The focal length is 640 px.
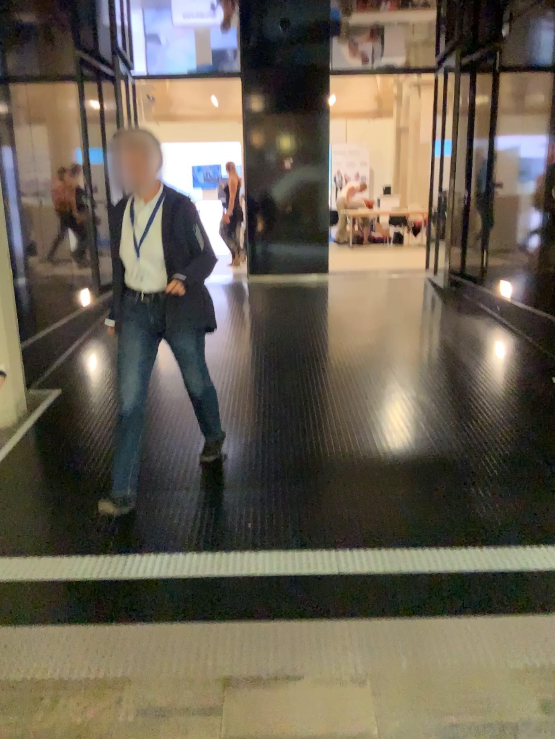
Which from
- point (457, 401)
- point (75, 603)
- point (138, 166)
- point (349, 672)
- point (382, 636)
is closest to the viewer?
point (349, 672)

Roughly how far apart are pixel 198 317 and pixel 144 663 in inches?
58.6

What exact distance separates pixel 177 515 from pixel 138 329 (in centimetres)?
91

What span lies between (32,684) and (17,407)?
256 centimetres

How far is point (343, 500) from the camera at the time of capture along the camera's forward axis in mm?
3118

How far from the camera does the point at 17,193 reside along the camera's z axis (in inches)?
178

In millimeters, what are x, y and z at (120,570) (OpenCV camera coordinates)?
(-633, 809, 2588)

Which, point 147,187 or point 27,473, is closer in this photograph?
point 147,187

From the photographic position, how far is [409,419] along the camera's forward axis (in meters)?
3.99

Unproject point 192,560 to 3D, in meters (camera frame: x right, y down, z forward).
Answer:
(-0.35, 0.78, 2.63)

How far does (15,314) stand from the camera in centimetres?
443

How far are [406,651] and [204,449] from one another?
1.66 m

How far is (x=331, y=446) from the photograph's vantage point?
3.69 meters

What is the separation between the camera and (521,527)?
2859 mm

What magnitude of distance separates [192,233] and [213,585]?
1.46 metres

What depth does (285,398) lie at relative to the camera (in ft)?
14.3

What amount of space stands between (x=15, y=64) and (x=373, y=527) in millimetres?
4020

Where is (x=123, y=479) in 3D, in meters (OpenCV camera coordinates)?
(-0.71, 0.51, 2.95)

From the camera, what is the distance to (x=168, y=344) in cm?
316

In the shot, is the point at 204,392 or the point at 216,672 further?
the point at 204,392

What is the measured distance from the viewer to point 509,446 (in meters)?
3.58

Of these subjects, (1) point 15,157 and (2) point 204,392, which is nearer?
(2) point 204,392

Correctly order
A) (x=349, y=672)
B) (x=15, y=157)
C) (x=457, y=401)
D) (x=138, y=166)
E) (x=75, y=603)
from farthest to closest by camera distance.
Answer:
(x=15, y=157) > (x=457, y=401) > (x=138, y=166) > (x=75, y=603) > (x=349, y=672)
